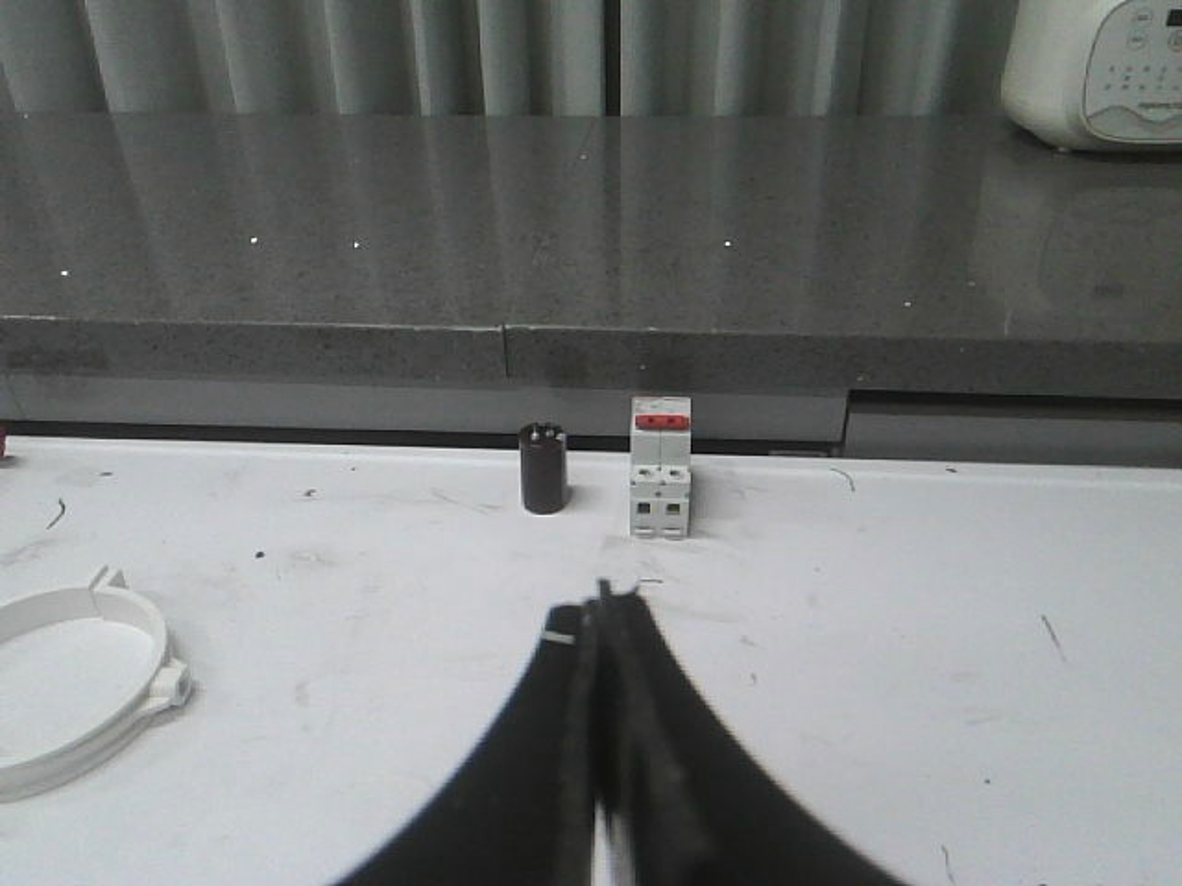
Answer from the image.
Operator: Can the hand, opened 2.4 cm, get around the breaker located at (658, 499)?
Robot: No.
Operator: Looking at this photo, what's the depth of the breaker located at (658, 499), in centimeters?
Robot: 53.2
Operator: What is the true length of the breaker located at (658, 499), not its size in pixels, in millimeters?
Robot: 83
